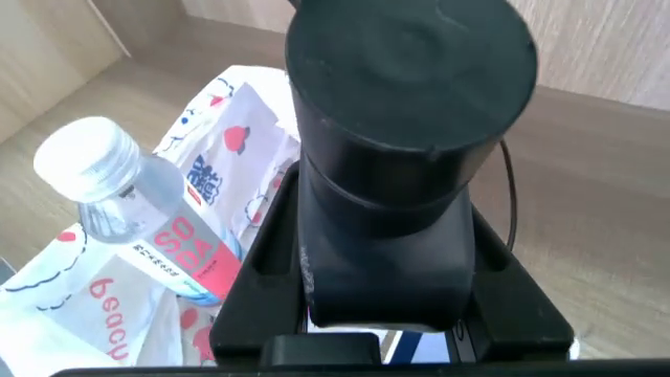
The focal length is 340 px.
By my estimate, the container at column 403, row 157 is 0.047 m from the camera.
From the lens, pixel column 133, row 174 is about 0.169 m away.
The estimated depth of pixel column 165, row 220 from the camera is 0.182 m.
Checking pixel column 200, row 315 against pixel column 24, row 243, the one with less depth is pixel column 200, row 315.
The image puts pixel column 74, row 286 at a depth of 0.255 m.
